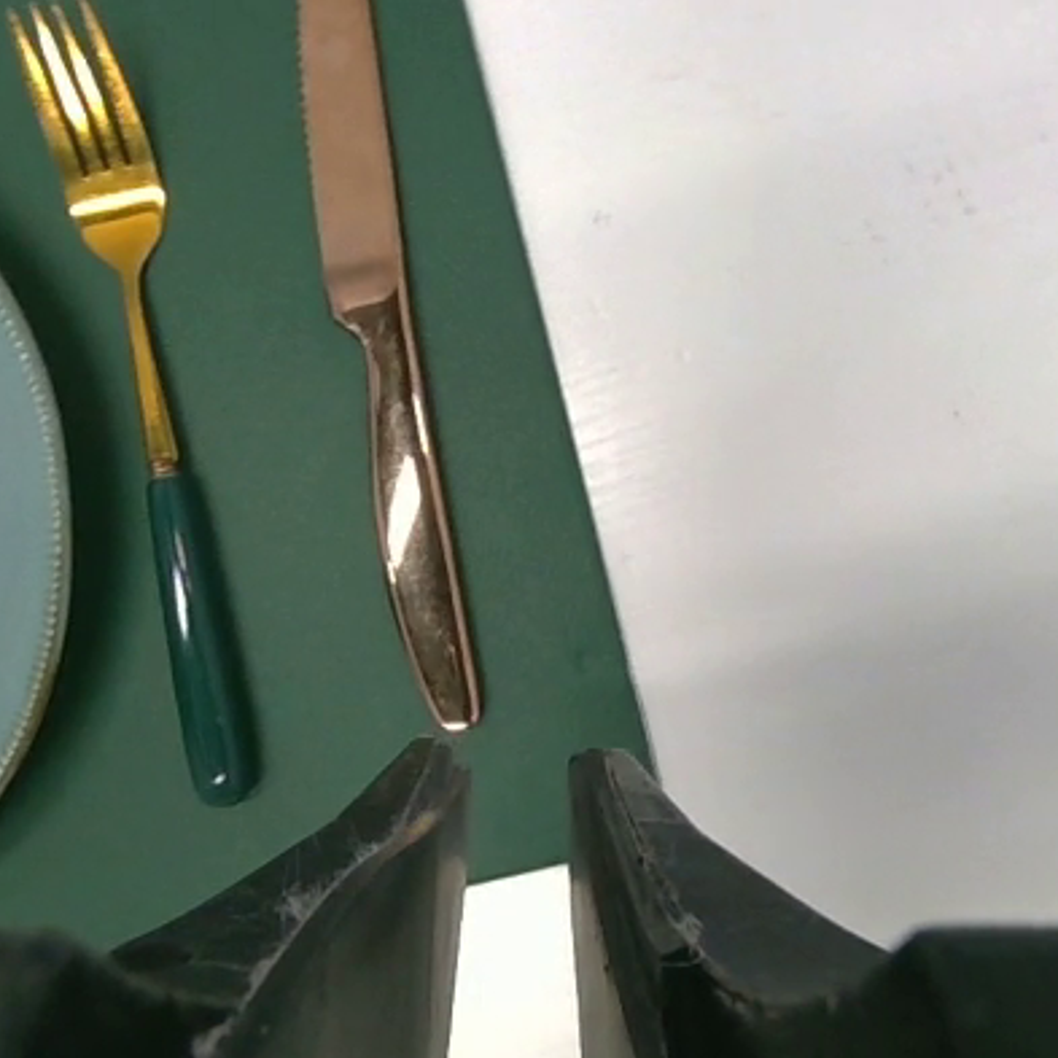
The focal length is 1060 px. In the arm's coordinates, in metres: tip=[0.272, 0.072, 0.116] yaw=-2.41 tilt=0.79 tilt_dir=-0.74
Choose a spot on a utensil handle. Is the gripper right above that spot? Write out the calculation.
Utensil handle: pixel (415, 539)
Where the gripper would land: (565, 674)
Offset right in the image ~ -0.036 m
Offset up in the image ~ 0.032 m
Image right, in the arm's axes = (cos(yaw), sin(yaw)) = (cos(-2.41), sin(-2.41)) = (-0.744, -0.668)
Image up, in the arm's axes = (-sin(yaw), cos(yaw)) = (0.668, -0.744)
Move = offset right * image right + offset up * image up = -0.036 * (-0.744, -0.668) + 0.032 * (0.668, -0.744) = (0.048, 0.000) m
New position = tip + move = (0.272, 0.072) + (0.048, 0.000) = (0.320, 0.072) m
Length of the move = sqrt(0.048**2 + 0.000**2) = 0.048 m
Lined up (within 0.02 m)? 0.048 >= 0.02, so no
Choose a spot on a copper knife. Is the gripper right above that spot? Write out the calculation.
Copper knife: pixel (356, 197)
Where the gripper would land: (565, 674)
Offset right in the image ~ -0.049 m
Offset up in the image ~ 0.111 m
Image right, in the arm's axes = (cos(yaw), sin(yaw)) = (cos(-2.41), sin(-2.41)) = (-0.744, -0.668)
Image up, in the arm's axes = (-sin(yaw), cos(yaw)) = (0.668, -0.744)
Move = offset right * image right + offset up * image up = -0.049 * (-0.744, -0.668) + 0.111 * (0.668, -0.744) = (0.111, -0.050) m
New position = tip + move = (0.272, 0.072) + (0.111, -0.050) = (0.383, 0.022) m
Length of the move = sqrt(0.111**2 + (-0.050)**2) = 0.122 m
Lined up (within 0.02 m)? 0.122 >= 0.02, so no
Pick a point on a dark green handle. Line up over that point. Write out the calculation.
Dark green handle: pixel (195, 612)
Where the gripper would land: (565, 674)
Offset right in the image ~ -0.089 m
Offset up in the image ~ 0.014 m
Image right, in the arm's axes = (cos(yaw), sin(yaw)) = (cos(-2.41), sin(-2.41)) = (-0.744, -0.668)
Image up, in the arm's axes = (-sin(yaw), cos(yaw)) = (0.668, -0.744)
Move = offset right * image right + offset up * image up = -0.089 * (-0.744, -0.668) + 0.014 * (0.668, -0.744) = (0.076, 0.049) m
New position = tip + move = (0.272, 0.072) + (0.076, 0.049) = (0.348, 0.121) m
Length of the move = sqrt(0.076**2 + 0.049**2) = 0.090 m
Lined up already (within 0.02 m)? 0.090 >= 0.02, so no
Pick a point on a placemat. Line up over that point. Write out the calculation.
Placemat: pixel (98, 843)
Where the gripper would land: (565, 674)
Offset right in the image ~ -0.119 m
Offset up in the image ~ -0.046 m
Image right, in the arm's axes = (cos(yaw), sin(yaw)) = (cos(-2.41), sin(-2.41)) = (-0.744, -0.668)
Image up, in the arm's axes = (-sin(yaw), cos(yaw)) = (0.668, -0.744)
Move = offset right * image right + offset up * image up = -0.119 * (-0.744, -0.668) + (-0.046) * (0.668, -0.744) = (0.058, 0.114) m
New position = tip + move = (0.272, 0.072) + (0.058, 0.114) = (0.330, 0.186) m
Length of the move = sqrt(0.058**2 + 0.114**2) = 0.128 m
Lined up already (within 0.02 m)? 0.128 >= 0.02, so no
